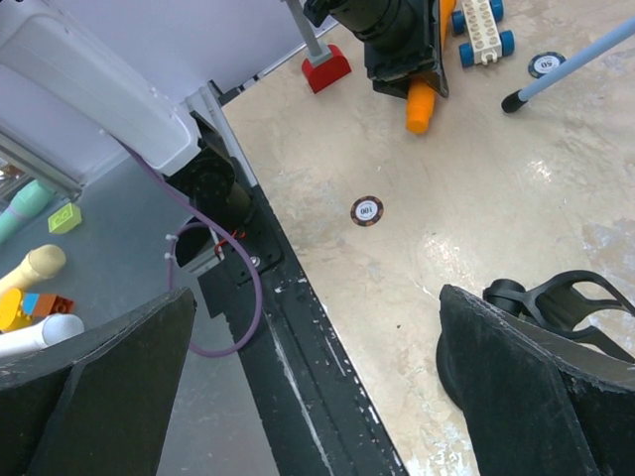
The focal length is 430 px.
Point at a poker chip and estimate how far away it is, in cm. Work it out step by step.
Location: (366, 210)
Opposite edges: (355, 223), (378, 199)
Span in the image = √((378 − 355)² + (223 − 199)²) = 33 px
True span ≈ 3.9 cm
Distance = focal length × true span / span in the image = 430 × 3.9 / 33 = 50.8 cm
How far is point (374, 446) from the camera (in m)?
0.397
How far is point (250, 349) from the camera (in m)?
0.486
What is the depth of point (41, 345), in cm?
55.2
